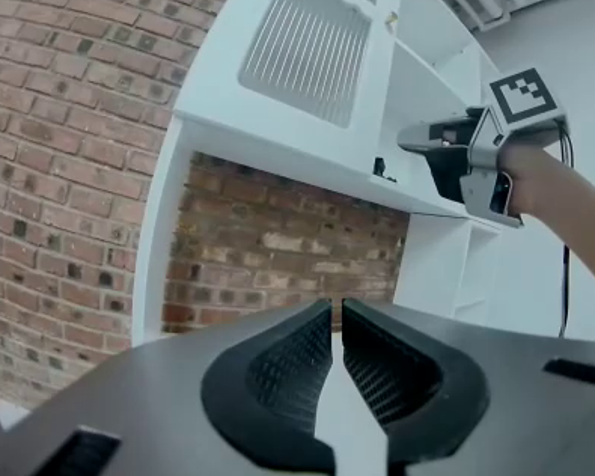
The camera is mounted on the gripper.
Prompt: Would you say the spot at (x=267, y=30) sits under 10 centimeters away from the camera?
Response: Nope.

Prompt: Would you say the spot at (x=357, y=80) sits under 15 centimeters away from the camera?
Response: Nope.

Prompt: Would you say the spot at (x=509, y=318) sits under 200 centimeters away from the camera?
Response: Yep.

Prompt: Would you say the spot at (x=261, y=279) sits under 110 centimeters away from the camera?
Response: Yep.

Prompt: Would you say the spot at (x=405, y=11) sits under 30 centimeters away from the camera?
Response: Nope.

Prompt: Would you say the spot at (x=490, y=103) sits under 30 centimeters away from the camera?
Response: Yep.

Prompt: From where this photo was taken, how far away is the spot at (x=526, y=80)?
Response: About 11.1 centimeters from the camera.

Prompt: how far apart the spot at (x=526, y=80) and the spot at (x=405, y=11)
Response: Looks like 67.0 centimeters.

